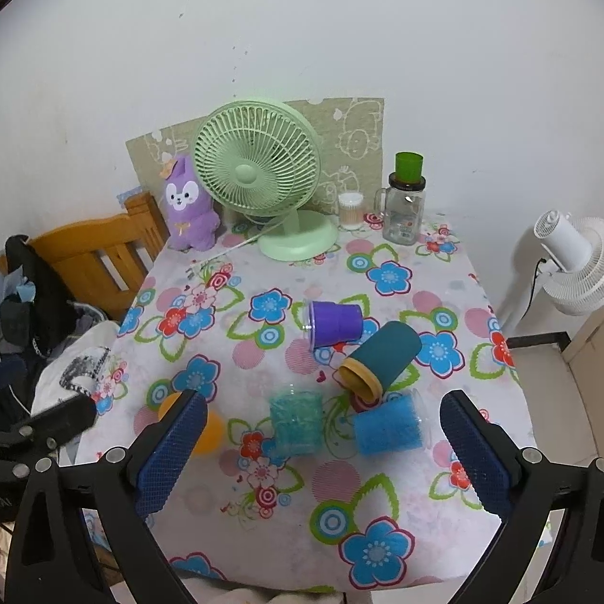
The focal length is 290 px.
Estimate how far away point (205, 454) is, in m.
0.34
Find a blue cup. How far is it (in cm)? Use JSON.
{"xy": [387, 430], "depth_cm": 29.7}
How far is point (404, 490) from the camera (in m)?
0.30
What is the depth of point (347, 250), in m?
0.59
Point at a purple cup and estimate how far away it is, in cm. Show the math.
Location: (335, 324)
Endpoints: (335, 302), (337, 344)
Apparent size = sqrt((337 - 335)**2 + (344 - 302)**2) = 42 px
Actual size ~ 5.8 cm
Distance from the camera = focal length * actual size / apparent size = 290 * 5.8 / 42 = 40.0 cm
